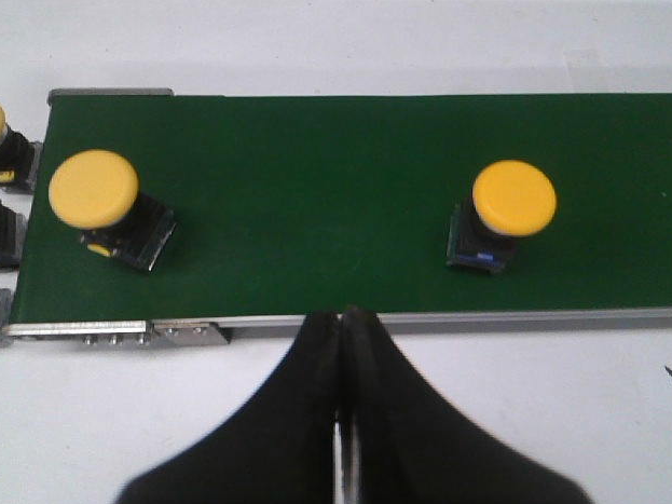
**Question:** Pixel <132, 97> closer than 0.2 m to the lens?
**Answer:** no

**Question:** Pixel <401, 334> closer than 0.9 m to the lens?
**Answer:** yes

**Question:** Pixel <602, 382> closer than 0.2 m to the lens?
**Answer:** no

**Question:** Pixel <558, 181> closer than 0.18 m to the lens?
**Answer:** no

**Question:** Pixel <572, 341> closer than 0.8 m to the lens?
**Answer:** yes

